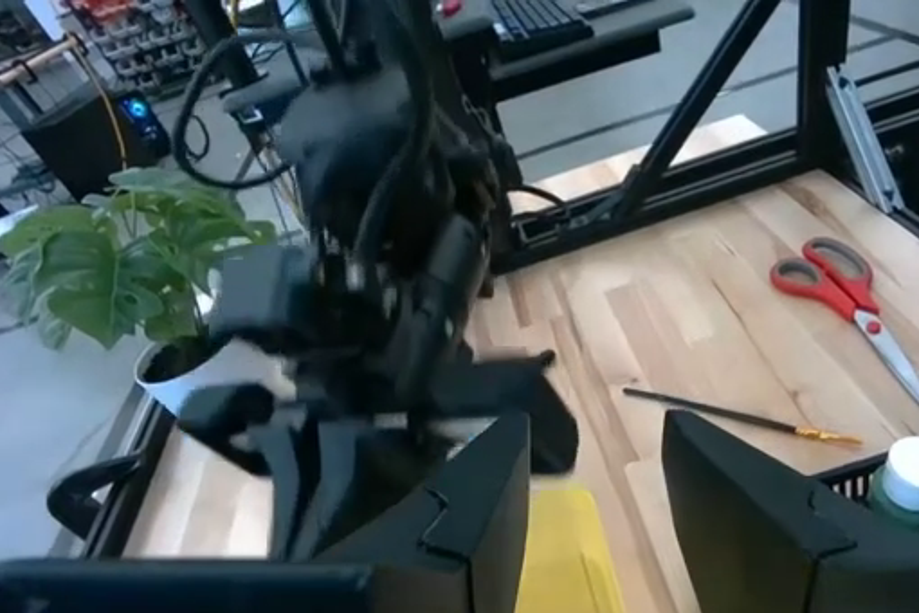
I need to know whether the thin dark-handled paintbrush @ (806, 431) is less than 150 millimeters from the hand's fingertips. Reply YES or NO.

NO

